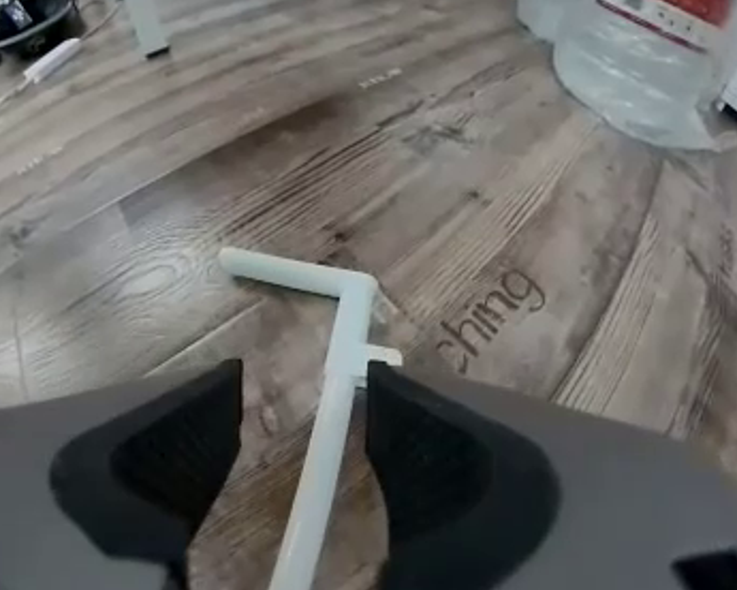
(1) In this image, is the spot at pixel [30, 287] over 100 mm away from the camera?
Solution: Yep
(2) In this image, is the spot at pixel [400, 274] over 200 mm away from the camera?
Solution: Yep
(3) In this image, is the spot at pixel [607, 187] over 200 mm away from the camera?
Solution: Yep
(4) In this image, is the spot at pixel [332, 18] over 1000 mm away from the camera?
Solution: Nope
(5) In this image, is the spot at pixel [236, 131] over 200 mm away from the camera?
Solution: Yep
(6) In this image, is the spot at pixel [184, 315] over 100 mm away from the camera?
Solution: Yep
